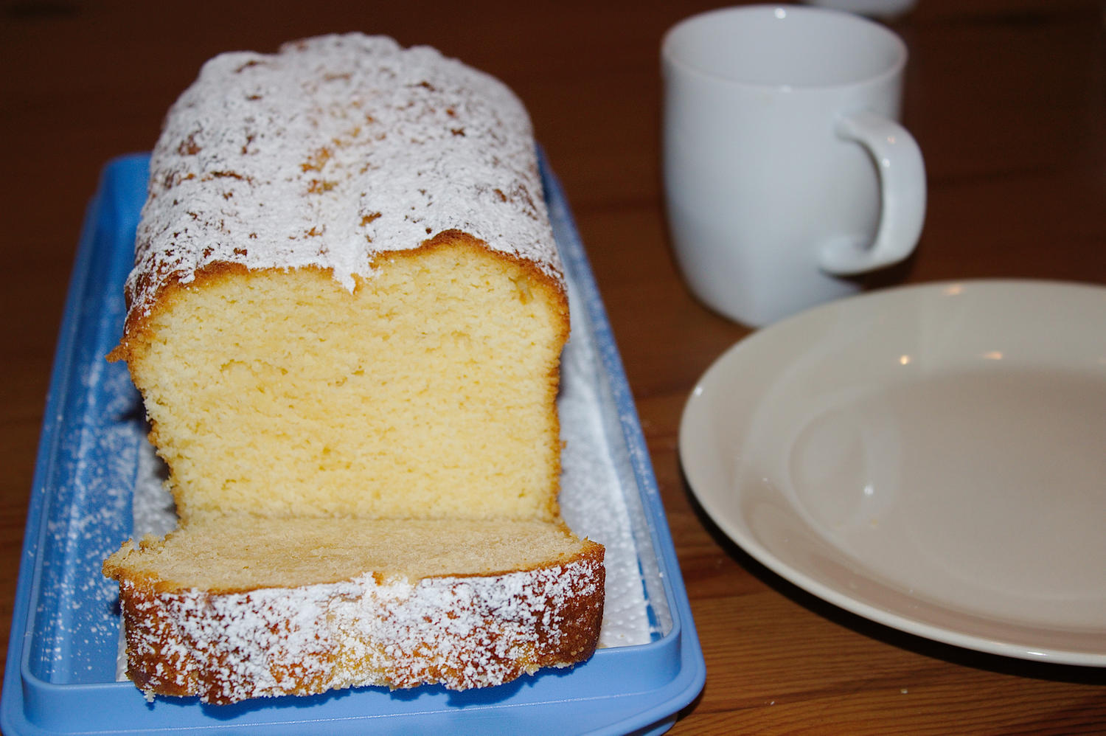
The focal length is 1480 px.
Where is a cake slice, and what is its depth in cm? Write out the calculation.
Location: (352, 605)
Edge pixels: (126, 613), (599, 596)
Size in pixels = √((599 − 126)² + (613 − 596)²) = 473 px
Real size ≈ 11.2 cm
Depth = focal length × real size / size in pixels = 1480 × 11.2 / 473 = 35.0 cm
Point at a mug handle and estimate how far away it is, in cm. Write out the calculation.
Location: (891, 196)
Edge pixels: (873, 269), (893, 121)
Size in pixels = √((893 − 873)² + (269 − 121)²) = 149 px
Real size ≈ 4.7 cm
Depth = focal length × real size / size in pixels = 1480 × 4.7 / 149 = 46.7 cm
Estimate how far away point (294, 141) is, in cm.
43.9
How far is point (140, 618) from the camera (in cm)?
34.7
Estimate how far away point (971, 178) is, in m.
0.602
